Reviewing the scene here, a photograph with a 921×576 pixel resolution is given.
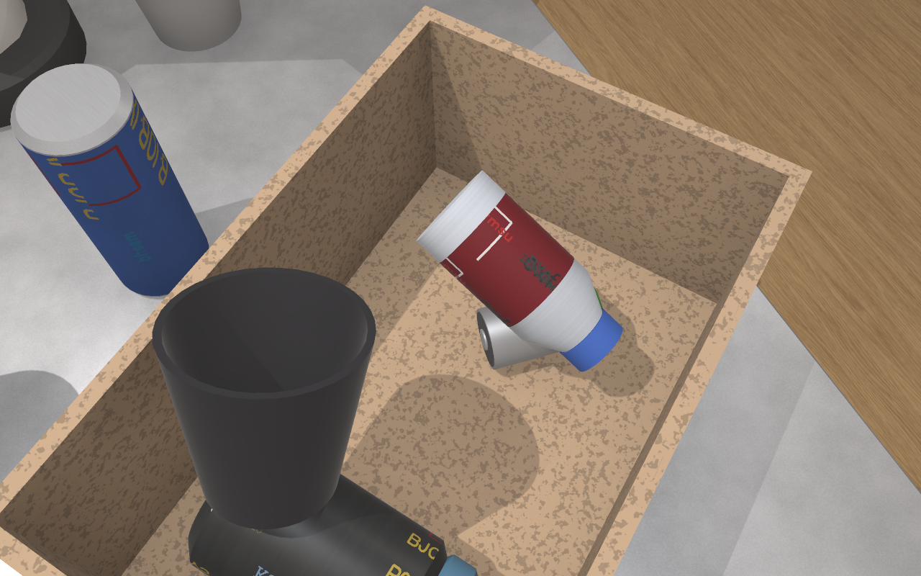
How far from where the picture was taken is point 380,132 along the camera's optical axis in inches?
16.30

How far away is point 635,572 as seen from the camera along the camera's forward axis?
1.285 ft

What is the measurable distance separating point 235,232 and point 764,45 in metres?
1.442

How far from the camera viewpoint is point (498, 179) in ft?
1.574

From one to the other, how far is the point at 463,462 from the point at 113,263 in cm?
21.2

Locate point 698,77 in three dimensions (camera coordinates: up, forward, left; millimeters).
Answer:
(386, 1508, -437)

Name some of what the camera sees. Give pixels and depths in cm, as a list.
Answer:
- cup (262, 351): 33.1 cm

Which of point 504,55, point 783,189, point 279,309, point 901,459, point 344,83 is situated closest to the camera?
point 279,309

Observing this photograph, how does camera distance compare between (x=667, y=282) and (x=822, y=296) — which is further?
(x=822, y=296)

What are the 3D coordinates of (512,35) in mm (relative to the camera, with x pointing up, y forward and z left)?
(173, 565, -36)

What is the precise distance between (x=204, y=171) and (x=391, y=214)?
4.96 inches

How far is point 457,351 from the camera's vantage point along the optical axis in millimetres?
445

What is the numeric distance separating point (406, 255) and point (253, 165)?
0.390 feet

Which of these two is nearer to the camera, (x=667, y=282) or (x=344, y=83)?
(x=667, y=282)

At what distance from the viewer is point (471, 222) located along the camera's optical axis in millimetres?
369

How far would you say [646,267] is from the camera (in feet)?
1.537

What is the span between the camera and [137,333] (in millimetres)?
321

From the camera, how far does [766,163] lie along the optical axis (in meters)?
0.360
